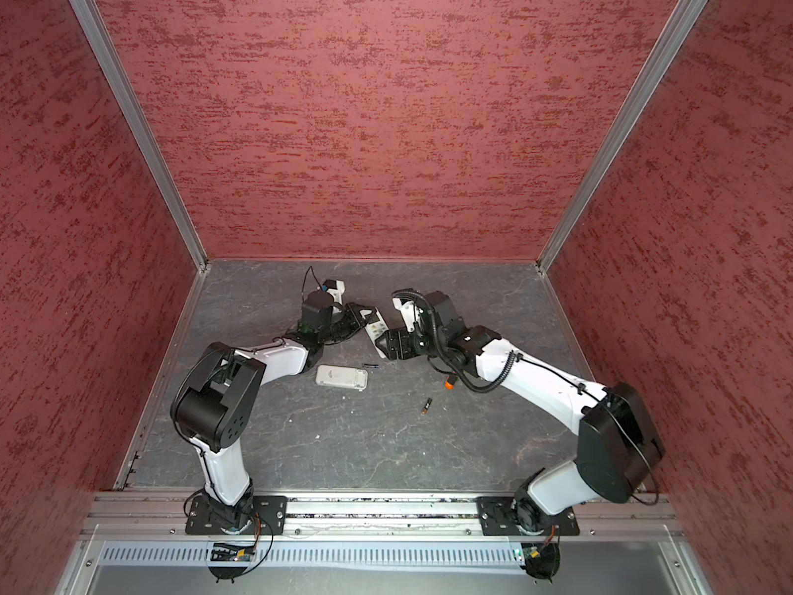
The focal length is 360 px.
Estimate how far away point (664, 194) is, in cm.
79.3
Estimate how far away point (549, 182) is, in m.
1.046
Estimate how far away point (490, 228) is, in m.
1.169
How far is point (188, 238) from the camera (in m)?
1.191
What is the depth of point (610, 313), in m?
0.956
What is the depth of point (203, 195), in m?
1.076
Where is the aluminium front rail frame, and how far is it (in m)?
(103, 515), 0.772 m
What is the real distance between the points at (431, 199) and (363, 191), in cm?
20.9
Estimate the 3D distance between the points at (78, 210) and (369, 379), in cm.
75.3
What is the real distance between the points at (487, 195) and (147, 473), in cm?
113.8
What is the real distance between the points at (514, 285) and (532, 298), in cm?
6.7
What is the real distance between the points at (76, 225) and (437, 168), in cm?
85.8
